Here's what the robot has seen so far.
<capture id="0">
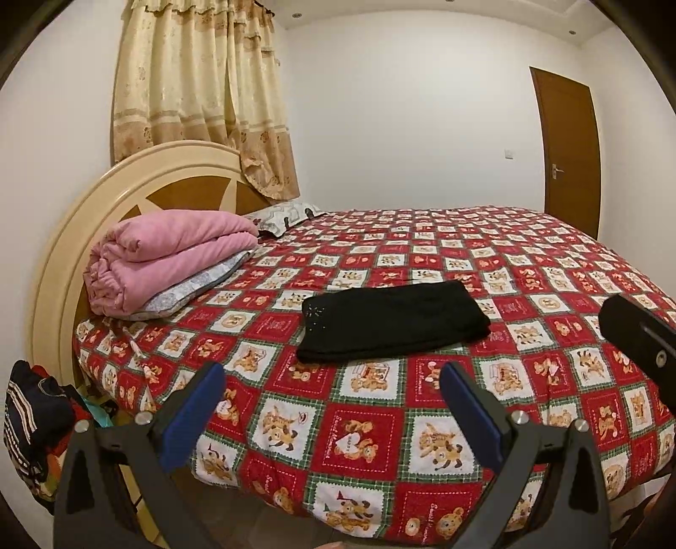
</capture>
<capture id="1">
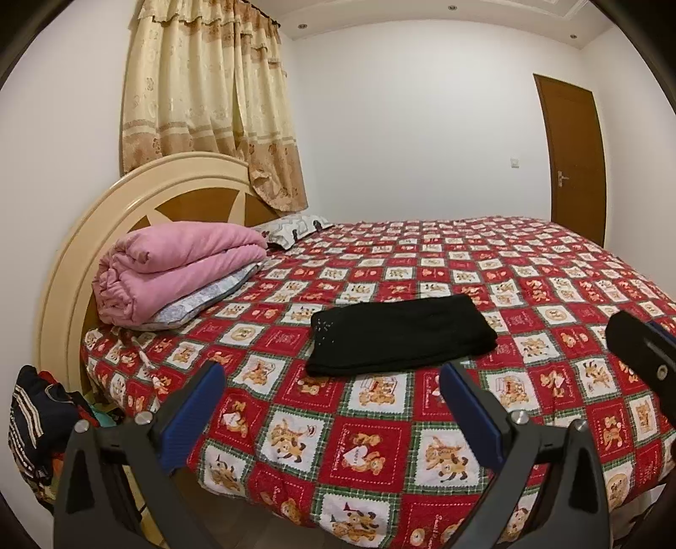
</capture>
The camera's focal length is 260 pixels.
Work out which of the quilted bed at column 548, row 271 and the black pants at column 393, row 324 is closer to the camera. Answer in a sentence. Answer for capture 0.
From the camera's viewpoint, the closer of the quilted bed at column 548, row 271 and the black pants at column 393, row 324 is the black pants.
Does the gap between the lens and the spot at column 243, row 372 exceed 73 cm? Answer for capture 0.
No
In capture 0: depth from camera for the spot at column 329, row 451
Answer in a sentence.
The spot at column 329, row 451 sits 24.7 cm from the camera.
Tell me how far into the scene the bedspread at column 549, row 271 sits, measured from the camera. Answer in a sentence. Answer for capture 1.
The z-distance from the camera to the bedspread at column 549, row 271 is 54.6 cm.
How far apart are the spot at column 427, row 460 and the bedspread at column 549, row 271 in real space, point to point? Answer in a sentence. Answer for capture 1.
Taking depth into account, the spot at column 427, row 460 and the bedspread at column 549, row 271 are 66.3 cm apart.
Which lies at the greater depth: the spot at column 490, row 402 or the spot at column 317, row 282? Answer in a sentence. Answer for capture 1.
When the spot at column 490, row 402 and the spot at column 317, row 282 are compared by camera distance, the farther is the spot at column 317, row 282.
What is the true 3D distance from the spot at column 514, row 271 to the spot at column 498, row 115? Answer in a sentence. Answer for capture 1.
In the real scene, the spot at column 514, row 271 and the spot at column 498, row 115 are separated by 219.9 cm, point to point.
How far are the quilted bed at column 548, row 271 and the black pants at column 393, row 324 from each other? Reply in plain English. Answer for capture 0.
Straight-line distance, the quilted bed at column 548, row 271 to the black pants at column 393, row 324: 51.1 cm.
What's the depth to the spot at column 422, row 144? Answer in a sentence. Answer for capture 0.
The photo places the spot at column 422, row 144 at a depth of 197.6 cm.
